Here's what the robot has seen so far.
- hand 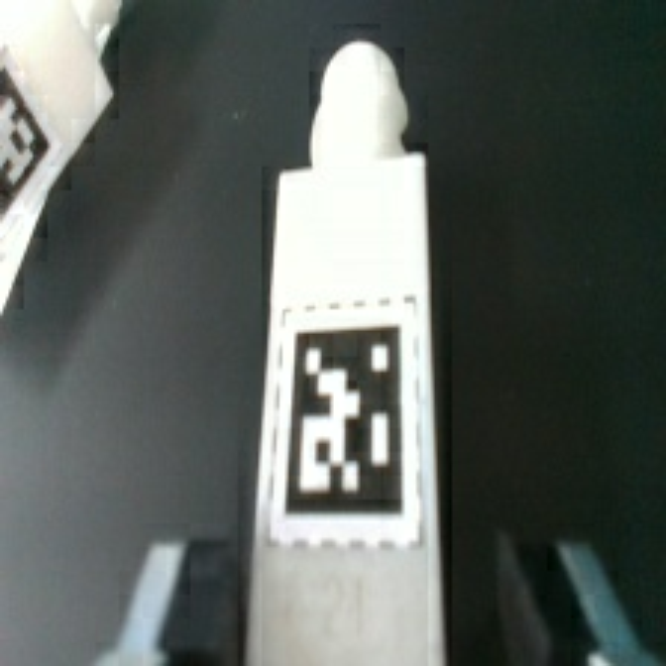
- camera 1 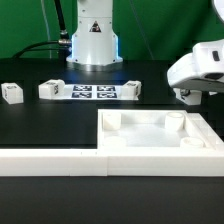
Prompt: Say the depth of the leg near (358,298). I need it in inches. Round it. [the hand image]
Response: 4 inches.

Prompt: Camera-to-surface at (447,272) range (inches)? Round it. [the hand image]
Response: 5 inches.

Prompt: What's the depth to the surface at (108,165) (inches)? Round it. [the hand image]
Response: 6 inches.

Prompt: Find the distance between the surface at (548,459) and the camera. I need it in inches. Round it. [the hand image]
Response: 4 inches.

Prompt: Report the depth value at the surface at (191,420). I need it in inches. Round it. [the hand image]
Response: 5 inches.

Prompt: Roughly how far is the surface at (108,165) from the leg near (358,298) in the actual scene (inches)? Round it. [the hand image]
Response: 4 inches.

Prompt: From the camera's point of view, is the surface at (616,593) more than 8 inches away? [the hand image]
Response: Nope.

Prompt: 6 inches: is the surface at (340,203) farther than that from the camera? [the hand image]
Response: Nope.

